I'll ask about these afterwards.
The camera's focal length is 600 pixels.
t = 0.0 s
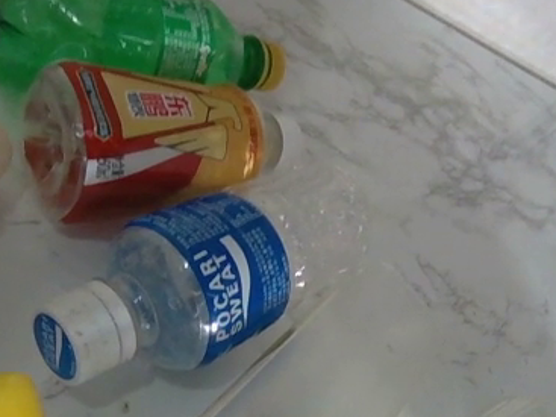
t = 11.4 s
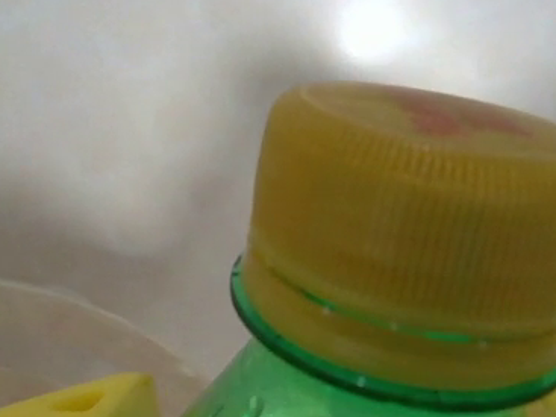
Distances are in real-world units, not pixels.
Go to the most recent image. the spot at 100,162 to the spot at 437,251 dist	301 mm
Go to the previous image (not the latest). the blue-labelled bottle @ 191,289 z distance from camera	212 mm
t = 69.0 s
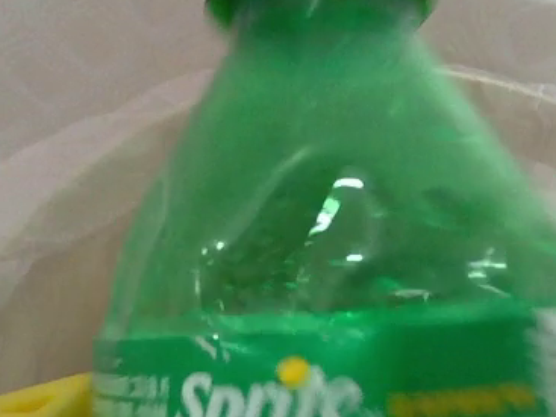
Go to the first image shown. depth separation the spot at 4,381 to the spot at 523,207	438 mm
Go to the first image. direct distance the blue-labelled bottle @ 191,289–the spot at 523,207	408 mm
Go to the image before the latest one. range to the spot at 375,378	69 mm
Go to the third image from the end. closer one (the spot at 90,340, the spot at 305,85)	The spot at 90,340
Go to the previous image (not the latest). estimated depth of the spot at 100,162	343 mm
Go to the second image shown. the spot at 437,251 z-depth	67 mm
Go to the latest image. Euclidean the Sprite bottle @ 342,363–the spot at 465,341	14 mm
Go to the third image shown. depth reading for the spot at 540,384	66 mm
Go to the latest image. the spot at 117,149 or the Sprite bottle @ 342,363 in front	The Sprite bottle @ 342,363
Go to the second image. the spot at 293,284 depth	74 mm
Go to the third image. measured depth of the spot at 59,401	84 mm
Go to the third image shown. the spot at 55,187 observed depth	147 mm
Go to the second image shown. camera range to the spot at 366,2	321 mm
